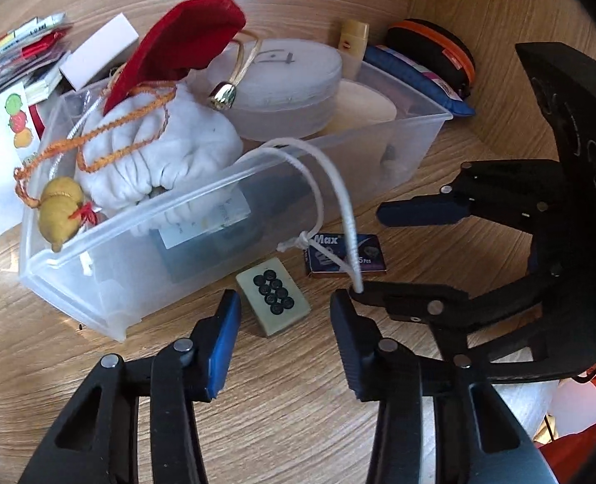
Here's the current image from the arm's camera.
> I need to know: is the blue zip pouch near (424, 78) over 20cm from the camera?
Yes
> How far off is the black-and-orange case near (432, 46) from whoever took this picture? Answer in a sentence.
The camera sees the black-and-orange case near (432, 46) at a depth of 24.4cm.
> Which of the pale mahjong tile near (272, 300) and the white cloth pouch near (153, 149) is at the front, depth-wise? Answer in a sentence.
Of the white cloth pouch near (153, 149) and the pale mahjong tile near (272, 300), the one nearer the lens is the white cloth pouch.
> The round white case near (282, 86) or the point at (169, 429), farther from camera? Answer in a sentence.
Depth comparison of the round white case near (282, 86) and the point at (169, 429): the farther is the round white case near (282, 86).
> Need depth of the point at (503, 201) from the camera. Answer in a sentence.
Along the camera's viewing axis, the point at (503, 201) is 10.5cm out.
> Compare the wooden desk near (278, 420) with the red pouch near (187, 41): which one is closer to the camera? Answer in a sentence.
Out of the wooden desk near (278, 420) and the red pouch near (187, 41), closest to the camera is the red pouch.
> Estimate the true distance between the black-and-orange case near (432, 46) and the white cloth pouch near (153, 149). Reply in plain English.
Straight-line distance, the black-and-orange case near (432, 46) to the white cloth pouch near (153, 149): 38.3cm.
